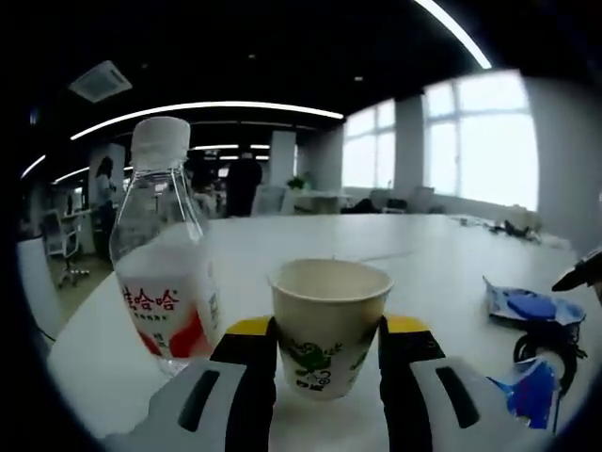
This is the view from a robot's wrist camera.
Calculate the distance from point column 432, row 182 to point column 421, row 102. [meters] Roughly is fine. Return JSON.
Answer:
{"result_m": 1.3}
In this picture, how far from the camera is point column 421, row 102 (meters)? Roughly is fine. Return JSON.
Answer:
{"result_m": 2.4}
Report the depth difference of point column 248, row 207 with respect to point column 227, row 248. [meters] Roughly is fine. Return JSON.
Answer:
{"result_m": 1.9}
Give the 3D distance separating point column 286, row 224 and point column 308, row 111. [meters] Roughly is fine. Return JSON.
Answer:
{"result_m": 3.8}
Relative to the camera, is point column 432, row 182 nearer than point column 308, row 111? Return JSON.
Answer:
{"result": true}
